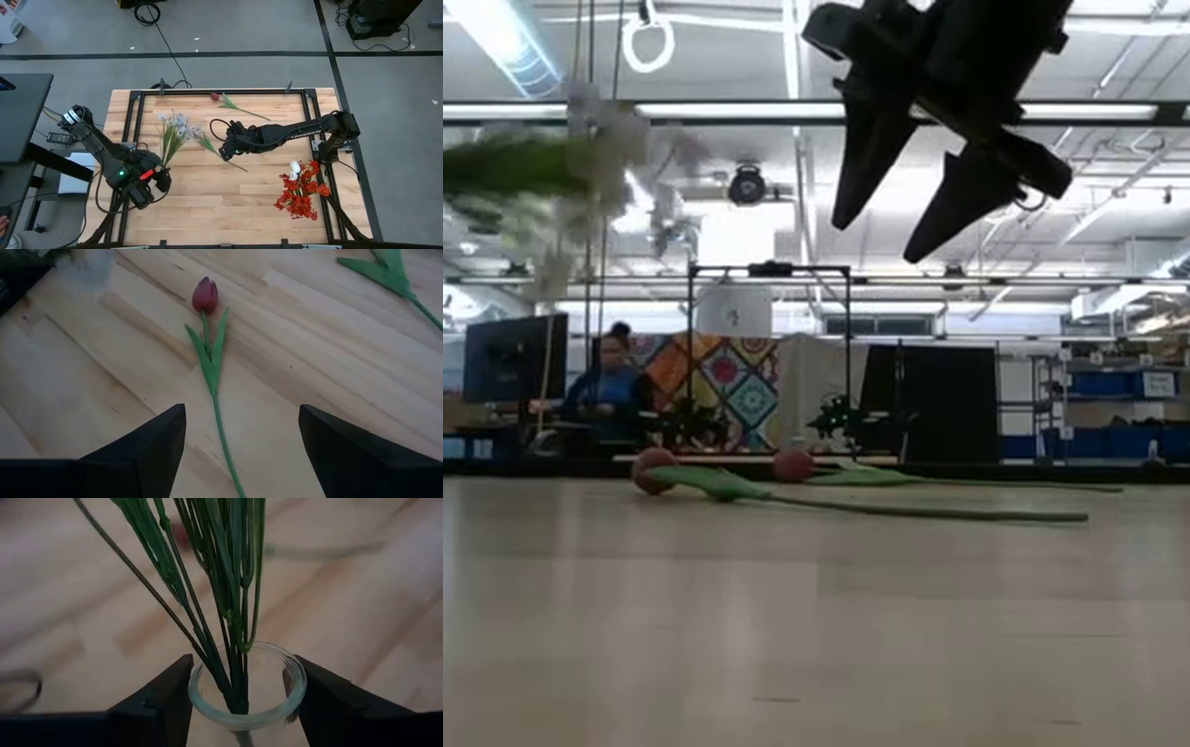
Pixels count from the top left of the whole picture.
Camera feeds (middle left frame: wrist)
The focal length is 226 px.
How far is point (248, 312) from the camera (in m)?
0.304
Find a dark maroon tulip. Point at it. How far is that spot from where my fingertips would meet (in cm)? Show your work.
Where the fingertips would meet: at (245, 412), depth ~ 10.9 cm
Dark maroon tulip: at (206, 296), depth ~ 29.7 cm
Forward = object depth - fingertip depth = 29.7 - 10.9 = 18.8 cm
Right of the fingertips ~ -3.3 cm
Down from the fingertips ~ -12.2 cm
Distance = sqrt(forward**2 + right**2 + down**2) = sqrt(18.8**2 + (-3.3)**2 + (-12.2)**2) = 22.7 cm
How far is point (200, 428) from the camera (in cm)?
27.0
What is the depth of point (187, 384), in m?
0.289
